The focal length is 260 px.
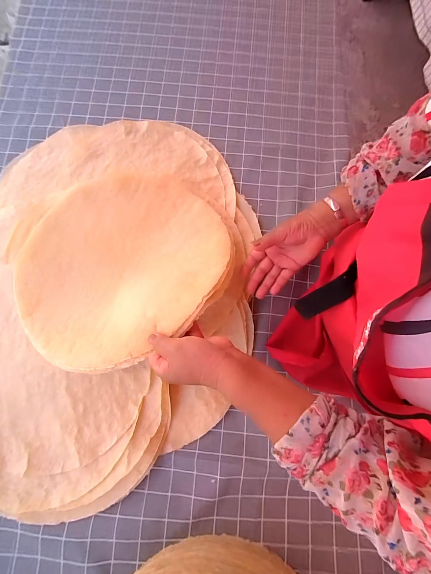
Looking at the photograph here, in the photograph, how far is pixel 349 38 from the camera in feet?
5.152

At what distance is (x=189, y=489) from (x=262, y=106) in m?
0.782

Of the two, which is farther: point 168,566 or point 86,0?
point 86,0

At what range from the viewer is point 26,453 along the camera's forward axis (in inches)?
17.03

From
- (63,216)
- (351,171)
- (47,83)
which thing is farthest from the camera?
(47,83)

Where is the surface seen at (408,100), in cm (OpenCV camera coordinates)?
(105.1, -101.7, 143.5)

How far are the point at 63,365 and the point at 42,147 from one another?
0.482 meters

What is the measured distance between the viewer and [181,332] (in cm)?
35.1

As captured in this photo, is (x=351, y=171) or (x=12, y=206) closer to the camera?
(x=351, y=171)

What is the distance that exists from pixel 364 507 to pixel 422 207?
260 millimetres

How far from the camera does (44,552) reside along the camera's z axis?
0.425m

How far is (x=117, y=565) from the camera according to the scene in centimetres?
42.4

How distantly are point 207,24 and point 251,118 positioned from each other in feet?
0.947

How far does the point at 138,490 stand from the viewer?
440 mm

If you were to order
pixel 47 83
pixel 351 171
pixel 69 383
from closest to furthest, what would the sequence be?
1. pixel 351 171
2. pixel 69 383
3. pixel 47 83

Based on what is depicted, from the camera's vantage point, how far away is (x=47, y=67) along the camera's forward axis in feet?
2.034

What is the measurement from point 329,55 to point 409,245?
2.224ft

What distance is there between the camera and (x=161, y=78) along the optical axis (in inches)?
24.17

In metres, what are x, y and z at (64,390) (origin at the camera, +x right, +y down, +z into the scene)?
(-0.250, 0.172, 0.437)

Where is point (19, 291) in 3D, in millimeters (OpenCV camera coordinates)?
(-329, 8, 443)

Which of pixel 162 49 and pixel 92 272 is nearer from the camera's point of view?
pixel 92 272

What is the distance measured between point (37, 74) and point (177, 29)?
1.150 ft

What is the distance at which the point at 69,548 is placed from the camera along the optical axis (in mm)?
419
